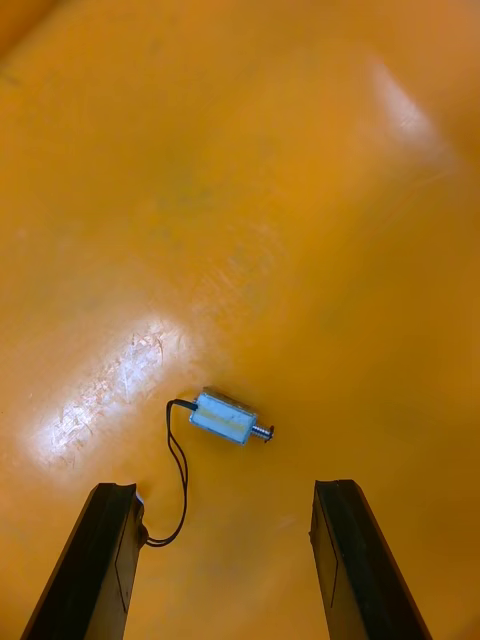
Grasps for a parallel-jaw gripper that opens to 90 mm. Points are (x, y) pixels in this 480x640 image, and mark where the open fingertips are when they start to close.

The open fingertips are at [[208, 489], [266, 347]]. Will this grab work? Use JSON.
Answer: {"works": true}

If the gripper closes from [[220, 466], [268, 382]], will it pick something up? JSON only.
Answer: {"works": true}

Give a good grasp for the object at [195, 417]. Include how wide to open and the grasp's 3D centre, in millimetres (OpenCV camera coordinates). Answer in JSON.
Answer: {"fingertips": [[209, 460], [250, 373]], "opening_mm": 34, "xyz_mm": [0, 37, 138]}

